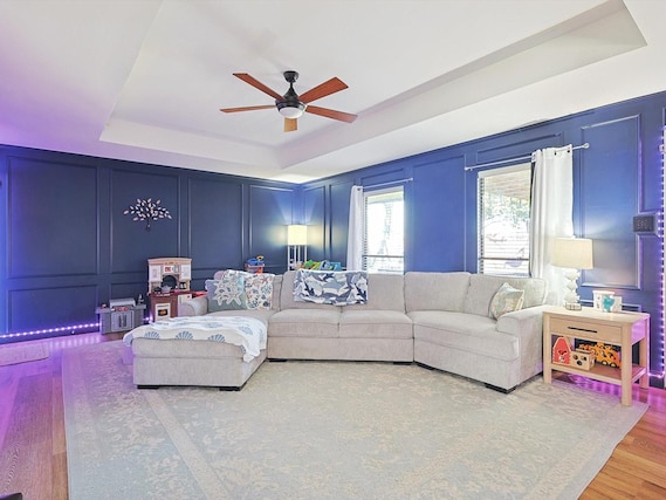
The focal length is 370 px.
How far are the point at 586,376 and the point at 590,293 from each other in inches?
35.4

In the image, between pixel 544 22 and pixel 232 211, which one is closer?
pixel 544 22

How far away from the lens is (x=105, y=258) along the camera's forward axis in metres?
5.52

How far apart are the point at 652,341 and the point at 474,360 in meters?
1.54

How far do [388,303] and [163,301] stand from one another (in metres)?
3.37

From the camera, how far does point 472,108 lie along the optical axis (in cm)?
348

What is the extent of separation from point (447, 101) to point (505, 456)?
299 centimetres

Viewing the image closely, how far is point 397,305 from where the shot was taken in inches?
170

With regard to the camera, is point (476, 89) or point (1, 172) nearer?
point (476, 89)

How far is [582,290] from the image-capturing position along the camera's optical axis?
12.0 feet

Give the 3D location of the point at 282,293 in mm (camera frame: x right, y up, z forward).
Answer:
(-596, -513, 4444)

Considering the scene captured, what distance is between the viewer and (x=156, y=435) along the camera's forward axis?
238 cm

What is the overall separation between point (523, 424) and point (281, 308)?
8.88 ft

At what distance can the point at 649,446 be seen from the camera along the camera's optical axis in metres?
2.23

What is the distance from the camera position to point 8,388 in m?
3.26

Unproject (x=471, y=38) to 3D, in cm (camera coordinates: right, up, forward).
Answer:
(103, 158, 279)

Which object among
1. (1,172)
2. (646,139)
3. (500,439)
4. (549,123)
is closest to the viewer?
(500,439)

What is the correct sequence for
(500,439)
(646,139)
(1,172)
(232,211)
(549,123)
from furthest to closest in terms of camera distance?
(232,211) > (1,172) > (549,123) > (646,139) > (500,439)

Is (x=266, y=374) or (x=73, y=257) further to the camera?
(x=73, y=257)

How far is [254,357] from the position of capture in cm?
331

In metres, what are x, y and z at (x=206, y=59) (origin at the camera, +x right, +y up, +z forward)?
(-1.06, 1.60, 3.15)

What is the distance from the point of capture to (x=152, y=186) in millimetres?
5910

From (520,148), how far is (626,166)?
1.06 m
